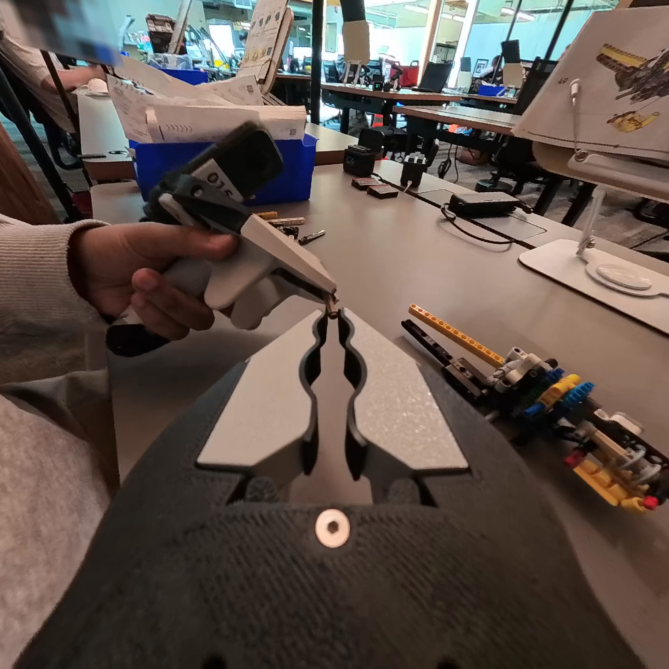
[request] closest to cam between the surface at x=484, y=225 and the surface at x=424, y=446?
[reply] the surface at x=424, y=446
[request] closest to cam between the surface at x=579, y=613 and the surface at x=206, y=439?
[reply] the surface at x=579, y=613
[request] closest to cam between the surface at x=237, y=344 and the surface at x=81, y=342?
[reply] the surface at x=237, y=344
